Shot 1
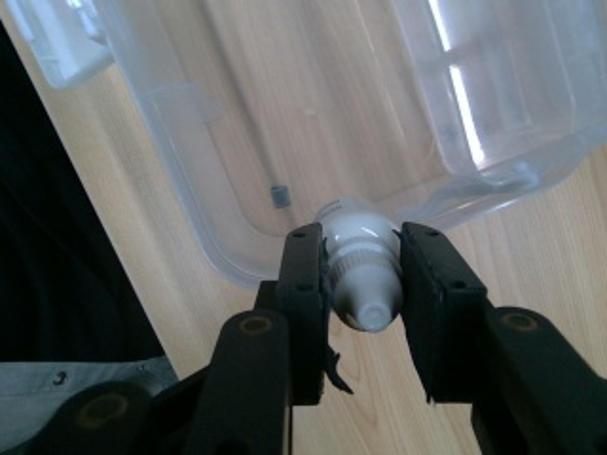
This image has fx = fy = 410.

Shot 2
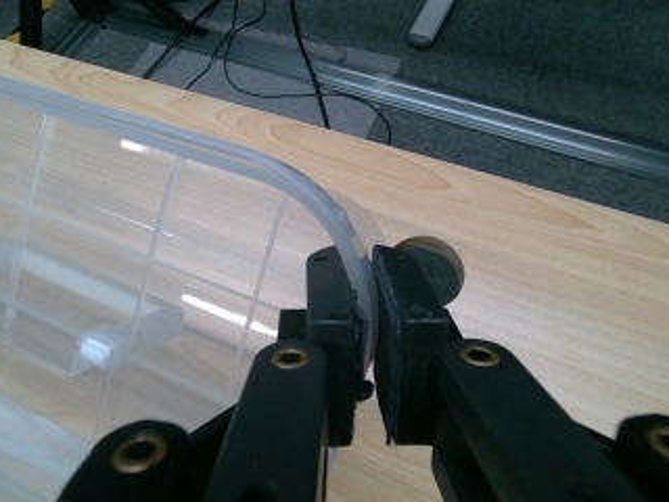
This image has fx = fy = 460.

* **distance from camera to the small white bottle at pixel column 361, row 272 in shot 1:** 9.2 centimetres
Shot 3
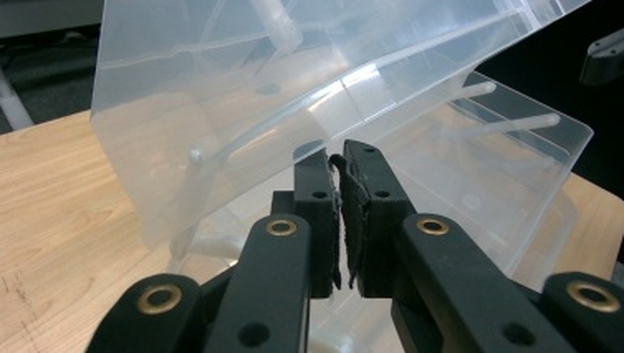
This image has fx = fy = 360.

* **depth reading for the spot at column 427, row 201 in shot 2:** 30.9 centimetres
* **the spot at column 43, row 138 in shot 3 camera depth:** 42.2 centimetres
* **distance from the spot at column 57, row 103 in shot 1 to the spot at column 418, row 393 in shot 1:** 31.8 centimetres
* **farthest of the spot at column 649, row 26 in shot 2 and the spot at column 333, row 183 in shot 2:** the spot at column 649, row 26 in shot 2
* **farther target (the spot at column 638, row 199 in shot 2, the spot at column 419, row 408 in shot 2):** the spot at column 638, row 199 in shot 2
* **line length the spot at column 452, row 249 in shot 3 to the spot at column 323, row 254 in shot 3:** 2.9 centimetres
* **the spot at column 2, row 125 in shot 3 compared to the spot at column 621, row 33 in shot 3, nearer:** the spot at column 621, row 33 in shot 3
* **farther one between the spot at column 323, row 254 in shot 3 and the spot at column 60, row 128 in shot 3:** the spot at column 60, row 128 in shot 3
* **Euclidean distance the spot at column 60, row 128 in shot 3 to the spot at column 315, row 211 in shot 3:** 47.9 centimetres
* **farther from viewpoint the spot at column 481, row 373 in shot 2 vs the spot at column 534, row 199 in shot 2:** the spot at column 534, row 199 in shot 2
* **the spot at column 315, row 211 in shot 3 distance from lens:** 8.3 centimetres
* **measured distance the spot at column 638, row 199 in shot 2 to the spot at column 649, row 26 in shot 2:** 55.6 centimetres
